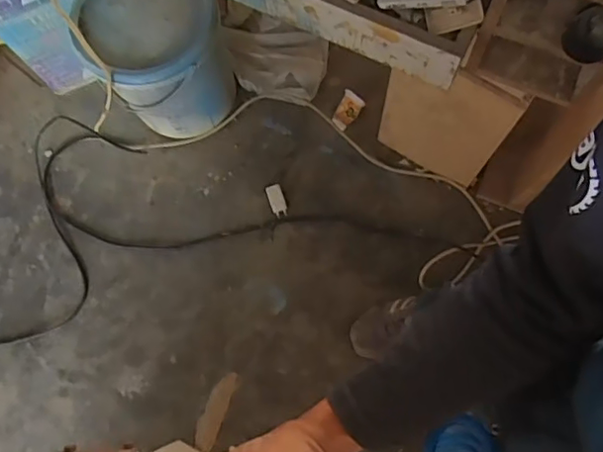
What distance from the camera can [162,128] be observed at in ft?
4.610

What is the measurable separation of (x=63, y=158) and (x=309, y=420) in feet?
3.992

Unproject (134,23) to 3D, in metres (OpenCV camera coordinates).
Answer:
(-0.355, -0.434, 1.167)

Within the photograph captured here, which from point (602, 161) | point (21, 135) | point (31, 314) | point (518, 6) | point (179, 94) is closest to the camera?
point (602, 161)

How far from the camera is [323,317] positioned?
128.9 centimetres

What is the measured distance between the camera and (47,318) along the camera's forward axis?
1337 millimetres

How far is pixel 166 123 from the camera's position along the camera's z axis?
1365 millimetres

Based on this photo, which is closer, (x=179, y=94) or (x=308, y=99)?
(x=179, y=94)

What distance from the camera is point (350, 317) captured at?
1286 mm

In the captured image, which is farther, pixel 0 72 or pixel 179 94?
pixel 0 72

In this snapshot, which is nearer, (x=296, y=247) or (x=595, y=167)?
(x=595, y=167)

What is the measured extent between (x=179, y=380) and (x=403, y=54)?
2.869 feet

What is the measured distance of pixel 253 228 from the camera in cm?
137.8

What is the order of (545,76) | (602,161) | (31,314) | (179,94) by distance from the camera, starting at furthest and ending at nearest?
(31,314), (179,94), (545,76), (602,161)

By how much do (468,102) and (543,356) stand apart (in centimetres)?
70.0

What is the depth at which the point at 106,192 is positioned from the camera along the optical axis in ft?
4.680

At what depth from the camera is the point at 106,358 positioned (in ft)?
4.314

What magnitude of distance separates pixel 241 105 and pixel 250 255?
392 mm

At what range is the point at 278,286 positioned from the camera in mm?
1326

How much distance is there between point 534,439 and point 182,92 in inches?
39.05

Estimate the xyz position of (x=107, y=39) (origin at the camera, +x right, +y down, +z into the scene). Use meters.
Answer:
(-0.404, -0.393, 1.154)

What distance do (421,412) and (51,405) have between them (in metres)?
1.072

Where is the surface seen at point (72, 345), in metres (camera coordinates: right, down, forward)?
(-0.514, 0.264, 1.325)
